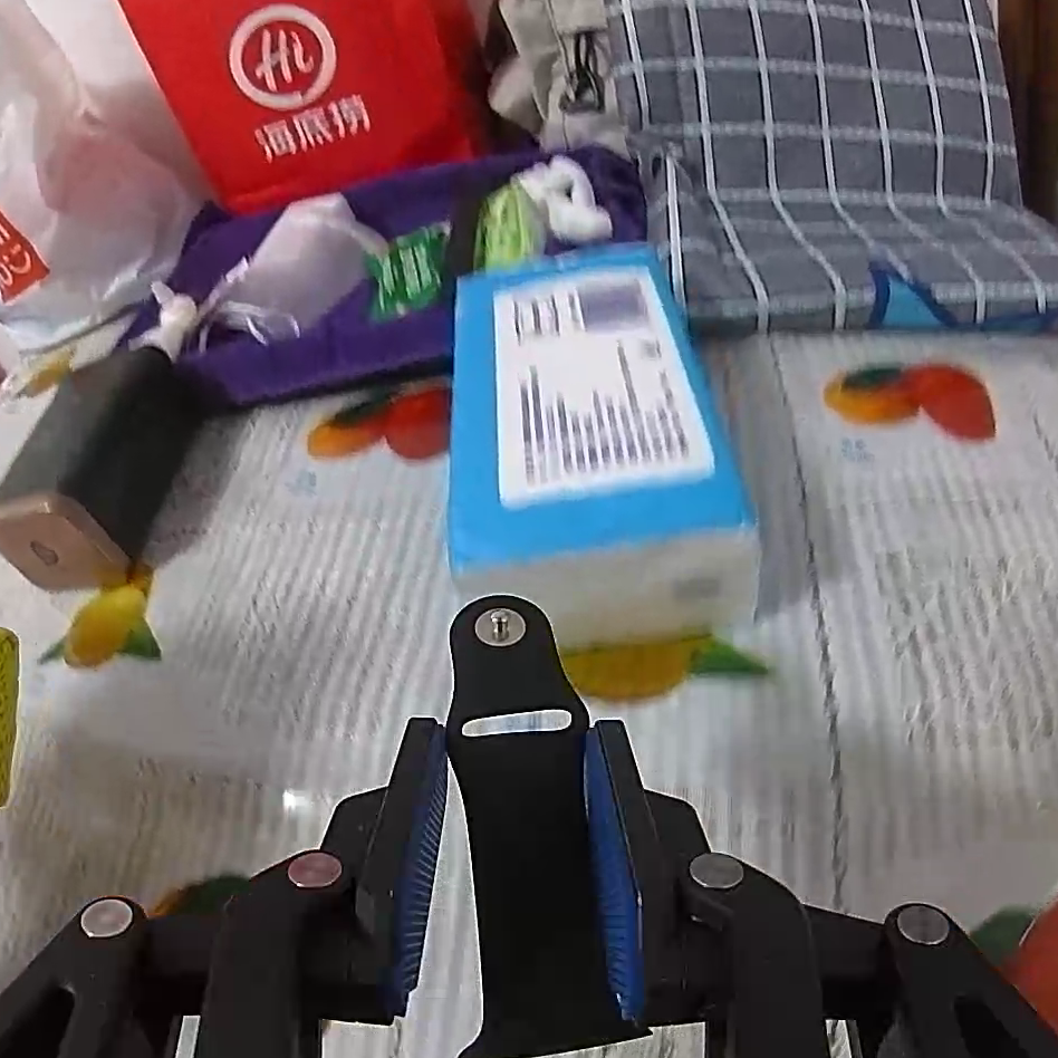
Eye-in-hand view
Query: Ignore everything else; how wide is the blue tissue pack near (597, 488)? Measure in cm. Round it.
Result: 9 cm.
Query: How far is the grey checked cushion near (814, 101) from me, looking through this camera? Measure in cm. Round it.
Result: 32 cm.
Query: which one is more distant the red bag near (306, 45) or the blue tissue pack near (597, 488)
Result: The red bag.
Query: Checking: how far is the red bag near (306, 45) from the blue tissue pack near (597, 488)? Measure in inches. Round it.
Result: 17 in.
